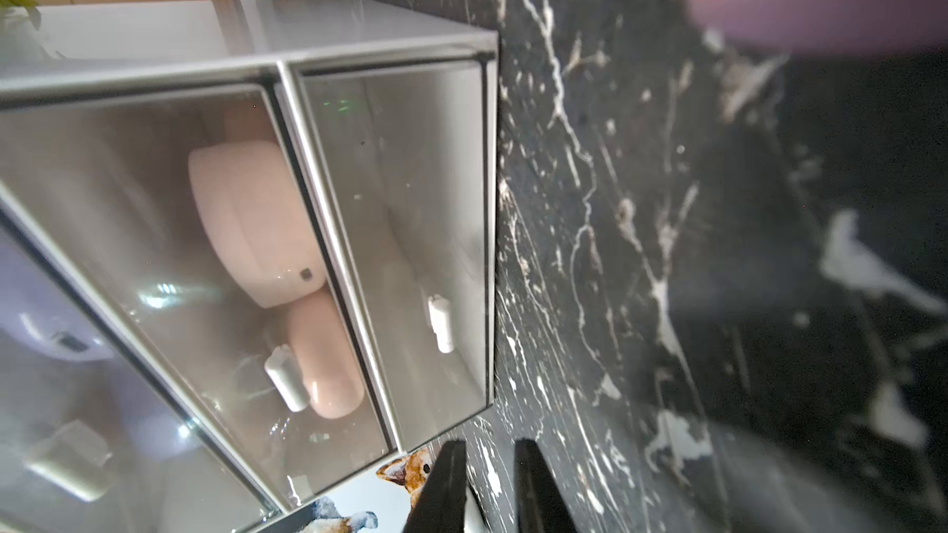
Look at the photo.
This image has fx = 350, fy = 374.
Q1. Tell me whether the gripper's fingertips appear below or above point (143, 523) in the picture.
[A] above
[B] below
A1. A

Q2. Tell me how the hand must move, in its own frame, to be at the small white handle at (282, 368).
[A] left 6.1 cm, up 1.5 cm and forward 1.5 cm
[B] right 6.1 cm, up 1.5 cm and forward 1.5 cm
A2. A

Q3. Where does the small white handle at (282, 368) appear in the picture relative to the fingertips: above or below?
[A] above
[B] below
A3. A

